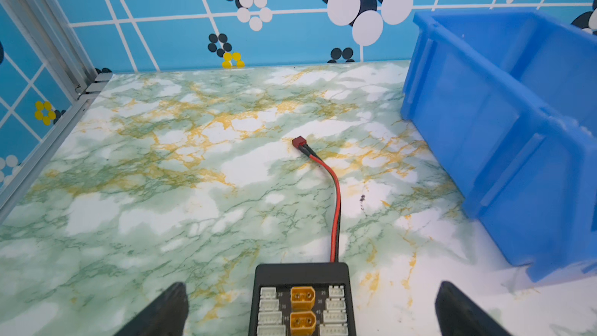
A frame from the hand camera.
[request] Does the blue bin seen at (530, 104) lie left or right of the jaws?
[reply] Right, that's it.
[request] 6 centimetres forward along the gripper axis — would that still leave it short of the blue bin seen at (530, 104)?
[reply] yes
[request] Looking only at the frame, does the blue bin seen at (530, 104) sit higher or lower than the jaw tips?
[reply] The blue bin seen at (530, 104) is higher in the frame.
